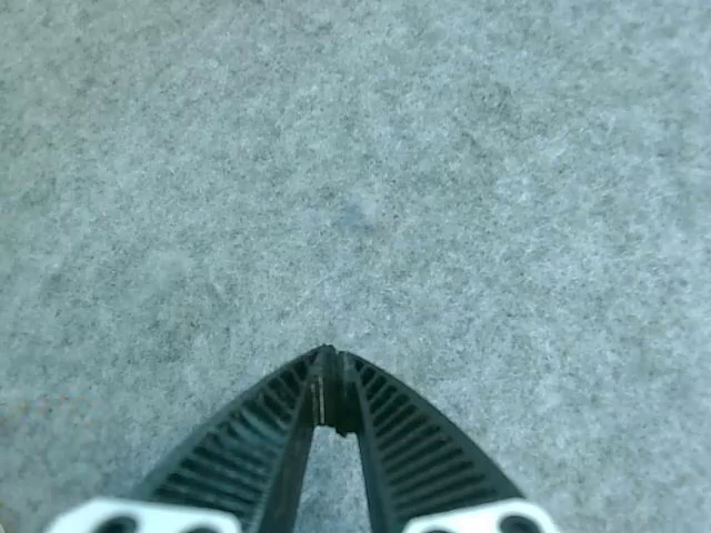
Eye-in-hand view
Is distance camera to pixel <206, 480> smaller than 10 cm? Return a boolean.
true
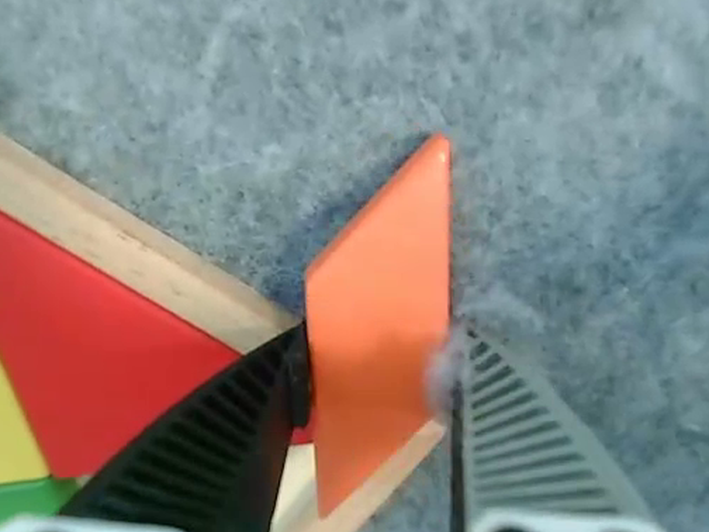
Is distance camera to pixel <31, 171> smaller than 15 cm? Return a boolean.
true
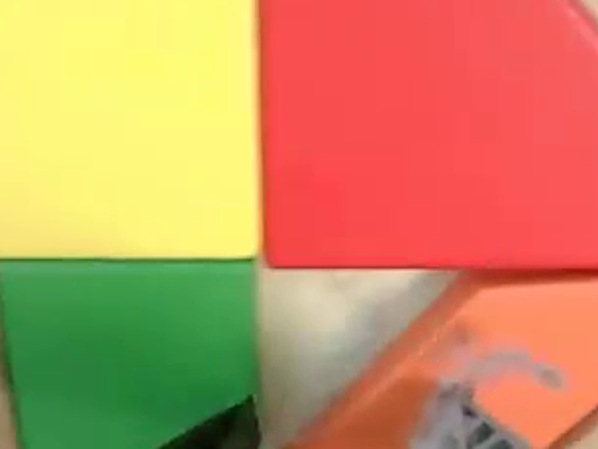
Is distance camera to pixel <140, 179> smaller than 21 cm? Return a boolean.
true
